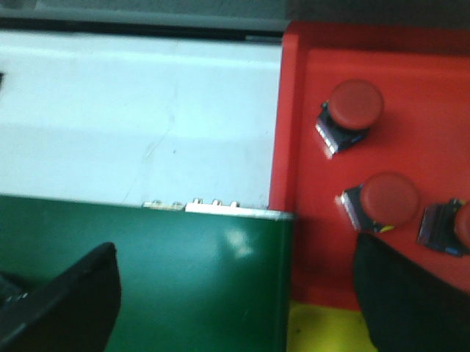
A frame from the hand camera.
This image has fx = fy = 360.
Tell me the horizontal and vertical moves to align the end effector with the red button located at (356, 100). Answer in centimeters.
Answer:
right: 8.3 centimeters; up: 2.5 centimeters
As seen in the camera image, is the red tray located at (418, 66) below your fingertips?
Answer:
no
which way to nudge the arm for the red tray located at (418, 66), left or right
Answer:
right
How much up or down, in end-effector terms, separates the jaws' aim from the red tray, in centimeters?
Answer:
up: 4.0 centimeters
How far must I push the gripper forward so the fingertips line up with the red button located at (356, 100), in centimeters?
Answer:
15.9 centimeters
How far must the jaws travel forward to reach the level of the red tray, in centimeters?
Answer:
25.0 centimeters
